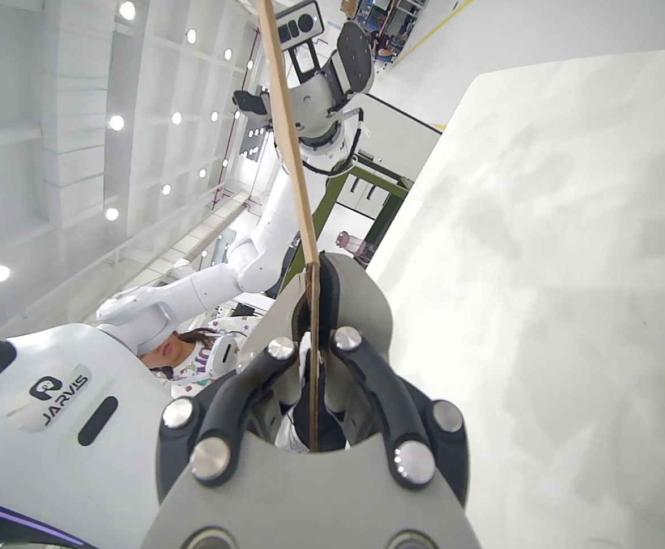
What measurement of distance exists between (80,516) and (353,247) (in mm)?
1113

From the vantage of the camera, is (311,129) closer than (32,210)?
Yes

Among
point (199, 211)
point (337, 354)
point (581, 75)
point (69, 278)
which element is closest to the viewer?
point (337, 354)

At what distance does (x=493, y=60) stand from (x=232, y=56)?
598.2 cm

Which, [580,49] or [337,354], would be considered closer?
[337,354]

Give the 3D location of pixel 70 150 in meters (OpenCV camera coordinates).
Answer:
(-3.812, -1.808, 3.552)

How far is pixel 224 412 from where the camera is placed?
0.067 meters

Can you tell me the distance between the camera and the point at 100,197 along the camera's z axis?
425.2cm

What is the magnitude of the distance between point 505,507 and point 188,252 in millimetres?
6463

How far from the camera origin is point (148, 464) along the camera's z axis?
1.204 ft

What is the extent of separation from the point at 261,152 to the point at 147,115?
8.162ft

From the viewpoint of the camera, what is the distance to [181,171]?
5.451m

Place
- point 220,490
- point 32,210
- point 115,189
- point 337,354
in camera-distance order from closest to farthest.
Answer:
1. point 220,490
2. point 337,354
3. point 32,210
4. point 115,189

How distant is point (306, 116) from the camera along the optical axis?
1.003ft

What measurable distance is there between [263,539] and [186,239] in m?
6.846

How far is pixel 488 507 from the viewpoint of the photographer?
22.3 cm

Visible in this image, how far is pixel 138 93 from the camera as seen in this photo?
3963 millimetres

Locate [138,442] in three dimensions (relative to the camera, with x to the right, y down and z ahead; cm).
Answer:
(-27.9, 24.1, 36.9)

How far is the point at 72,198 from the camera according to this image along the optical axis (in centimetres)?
381.6

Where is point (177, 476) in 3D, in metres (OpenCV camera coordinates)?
(-0.034, 0.045, 0.057)

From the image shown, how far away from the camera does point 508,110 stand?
0.384m

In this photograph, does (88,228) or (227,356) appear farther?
(88,228)

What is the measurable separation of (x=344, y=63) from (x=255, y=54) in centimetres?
780.2
